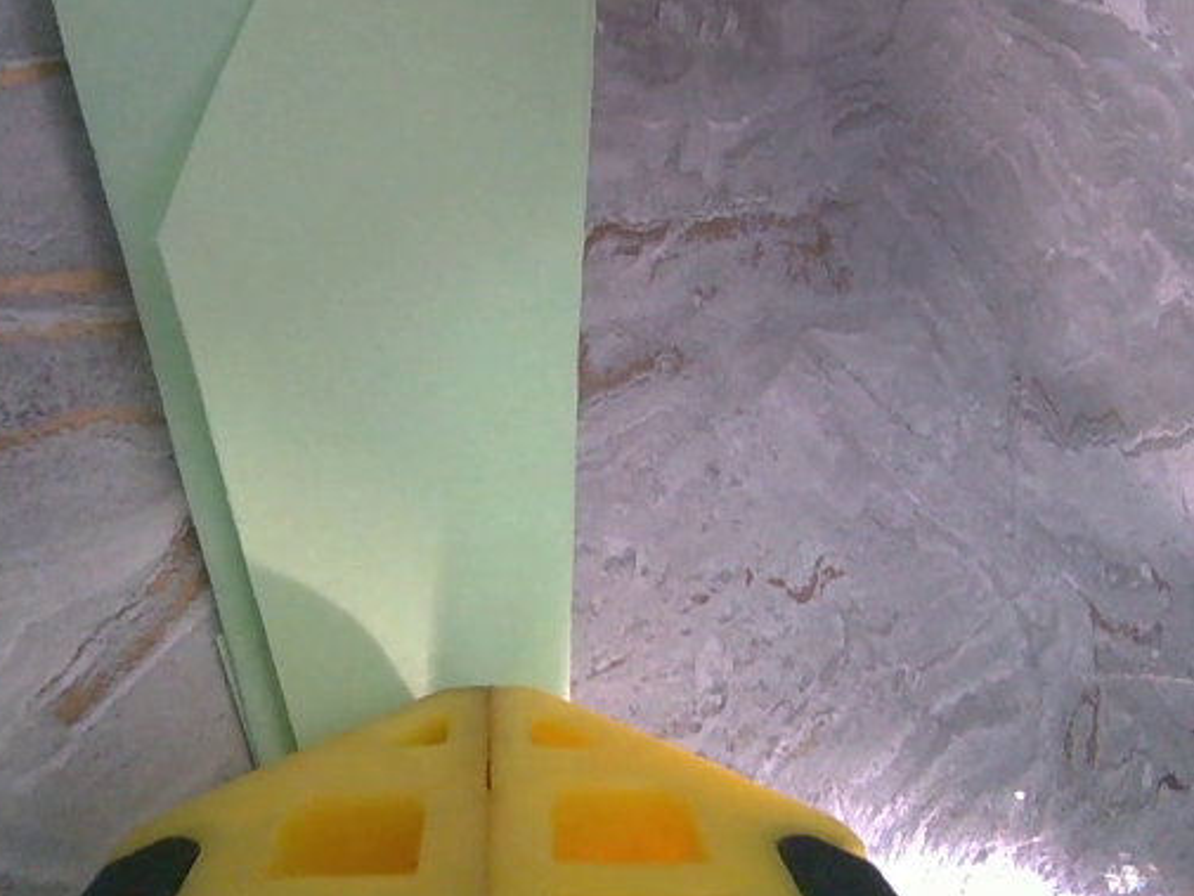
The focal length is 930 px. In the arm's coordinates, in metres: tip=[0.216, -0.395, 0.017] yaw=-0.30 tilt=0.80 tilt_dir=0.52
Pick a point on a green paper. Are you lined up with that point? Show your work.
Green paper: pixel (374, 225)
Going straight down, the gripper lands at: (461, 735)
Gap right in the image ≈ -0.013 m
Gap up in the image ≈ 0.052 m
Image right, in the arm's axes = (cos(yaw), sin(yaw)) = (cos(-0.30), sin(-0.30)) = (0.955, -0.296)
Image up, in the arm's axes = (-sin(yaw), cos(yaw)) = (0.296, 0.955)
Move = gap right · image right + gap up · image up = -0.013 · (0.955, -0.296) + 0.052 · (0.296, 0.955) = (0.003, 0.054) m
Target = tip + move = (0.216, -0.395) + (0.003, 0.054) = (0.219, -0.341) m
Length of the move = √(0.003² + 0.054²) = 0.054 m
Lined up (within 0.02 m)? 0.054 ≥ 0.02, so no
